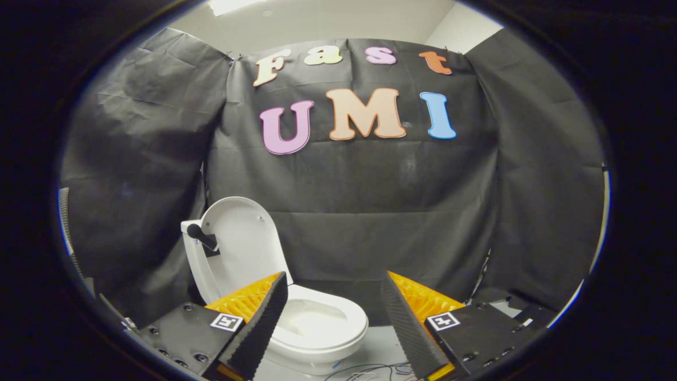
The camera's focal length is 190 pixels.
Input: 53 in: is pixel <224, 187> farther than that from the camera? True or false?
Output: false
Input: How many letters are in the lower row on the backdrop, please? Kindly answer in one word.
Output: Three
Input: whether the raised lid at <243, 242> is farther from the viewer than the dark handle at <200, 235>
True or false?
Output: true
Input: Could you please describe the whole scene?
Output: A white toilet stands in front of black fabric hung as a backdrop, with colourful letters fixed to the fabric. Two gripper fingers with black and orange-yellow parts reach in from the lower left and right. The view is rounded, with dark edges around it.
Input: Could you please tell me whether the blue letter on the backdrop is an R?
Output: No, the blue letter is an I.
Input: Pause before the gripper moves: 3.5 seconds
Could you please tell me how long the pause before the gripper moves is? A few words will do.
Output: 3.5 seconds
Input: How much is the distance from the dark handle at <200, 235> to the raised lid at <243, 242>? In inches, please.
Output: 7
